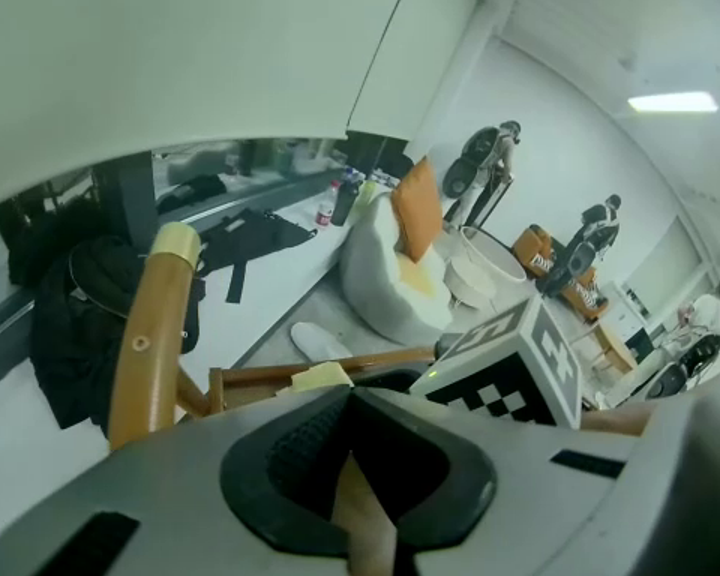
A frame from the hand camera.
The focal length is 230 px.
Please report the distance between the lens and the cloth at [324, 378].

21.2 centimetres.

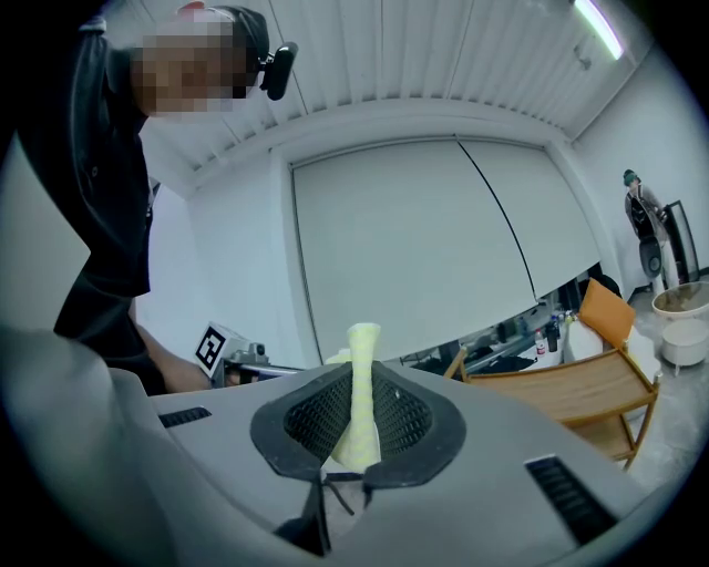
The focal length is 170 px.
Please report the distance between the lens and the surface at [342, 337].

105.6 centimetres.

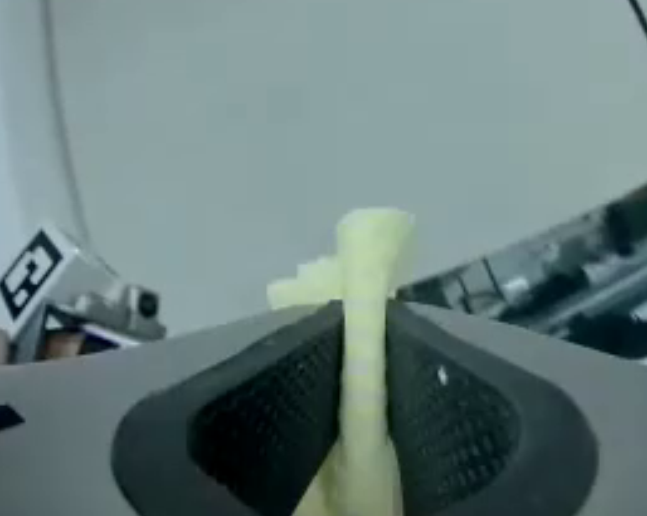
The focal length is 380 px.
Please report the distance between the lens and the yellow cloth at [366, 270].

11.0 centimetres.

